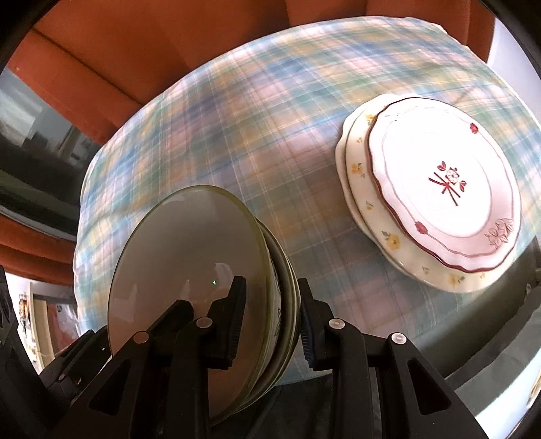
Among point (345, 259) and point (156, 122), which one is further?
point (156, 122)

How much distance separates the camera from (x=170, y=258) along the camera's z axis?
12.6 centimetres

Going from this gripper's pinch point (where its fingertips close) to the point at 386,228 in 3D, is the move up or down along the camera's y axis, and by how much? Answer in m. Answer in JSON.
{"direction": "up", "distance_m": 0.038}

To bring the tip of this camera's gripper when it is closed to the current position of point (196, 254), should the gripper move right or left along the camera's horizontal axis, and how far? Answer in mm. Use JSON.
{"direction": "left", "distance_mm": 47}

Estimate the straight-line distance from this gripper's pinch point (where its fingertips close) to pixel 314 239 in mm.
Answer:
76

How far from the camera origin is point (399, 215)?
125 mm

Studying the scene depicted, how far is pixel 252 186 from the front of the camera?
222 millimetres

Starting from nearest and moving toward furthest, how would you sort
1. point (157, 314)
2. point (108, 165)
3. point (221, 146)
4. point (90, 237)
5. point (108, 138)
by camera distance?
point (157, 314) → point (221, 146) → point (90, 237) → point (108, 165) → point (108, 138)

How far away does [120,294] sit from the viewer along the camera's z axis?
0.11 metres

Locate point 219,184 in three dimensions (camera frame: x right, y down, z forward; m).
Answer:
(-0.059, -0.055, 0.236)

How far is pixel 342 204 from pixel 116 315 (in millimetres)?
209

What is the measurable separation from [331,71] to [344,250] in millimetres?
277

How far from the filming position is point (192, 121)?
293 millimetres

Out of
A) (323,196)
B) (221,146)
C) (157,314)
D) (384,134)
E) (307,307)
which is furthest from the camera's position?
(221,146)

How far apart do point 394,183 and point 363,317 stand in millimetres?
113

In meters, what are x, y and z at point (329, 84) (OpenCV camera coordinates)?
(0.087, -0.211, 0.236)

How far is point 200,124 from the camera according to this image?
0.28m

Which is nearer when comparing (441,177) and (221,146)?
(441,177)

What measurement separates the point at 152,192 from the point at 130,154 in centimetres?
15.8

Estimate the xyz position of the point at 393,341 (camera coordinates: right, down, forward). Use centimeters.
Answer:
(4.7, 4.2, 6.1)

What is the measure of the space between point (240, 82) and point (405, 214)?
0.33 metres

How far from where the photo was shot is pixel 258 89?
271 millimetres

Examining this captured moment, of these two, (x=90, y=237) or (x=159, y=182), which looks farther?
(x=90, y=237)

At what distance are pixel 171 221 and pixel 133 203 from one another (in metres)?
0.23

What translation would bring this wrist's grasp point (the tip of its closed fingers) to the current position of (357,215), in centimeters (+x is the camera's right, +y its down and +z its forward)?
(6.5, -4.8, 1.7)

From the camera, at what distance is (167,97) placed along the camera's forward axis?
1.150ft

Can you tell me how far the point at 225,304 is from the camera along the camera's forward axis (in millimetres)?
87
